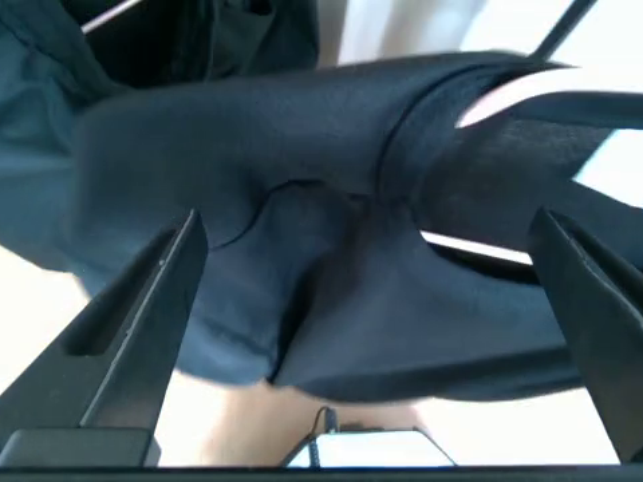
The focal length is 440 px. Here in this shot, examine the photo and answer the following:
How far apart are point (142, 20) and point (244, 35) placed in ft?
0.367

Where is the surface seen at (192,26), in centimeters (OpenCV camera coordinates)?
(-11.6, -19.4, 39.6)

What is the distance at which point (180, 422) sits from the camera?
116.8 cm

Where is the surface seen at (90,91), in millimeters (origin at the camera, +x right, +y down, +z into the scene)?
(-179, -116, 342)

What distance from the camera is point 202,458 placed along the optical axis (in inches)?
44.22

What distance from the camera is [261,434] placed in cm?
117.5

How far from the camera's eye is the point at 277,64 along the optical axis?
0.548 metres

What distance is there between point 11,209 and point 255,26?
0.296 meters

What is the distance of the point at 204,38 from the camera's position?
0.393 m

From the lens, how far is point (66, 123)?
347 millimetres

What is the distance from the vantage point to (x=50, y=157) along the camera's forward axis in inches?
13.99

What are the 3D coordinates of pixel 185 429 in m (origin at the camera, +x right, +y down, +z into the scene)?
(-0.359, 0.499, 1.161)

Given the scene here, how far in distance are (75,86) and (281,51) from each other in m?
0.274

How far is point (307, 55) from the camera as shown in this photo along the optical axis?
1.889ft

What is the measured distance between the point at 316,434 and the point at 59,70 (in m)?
0.973

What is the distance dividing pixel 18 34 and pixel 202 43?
0.148 meters

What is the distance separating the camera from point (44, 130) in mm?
343
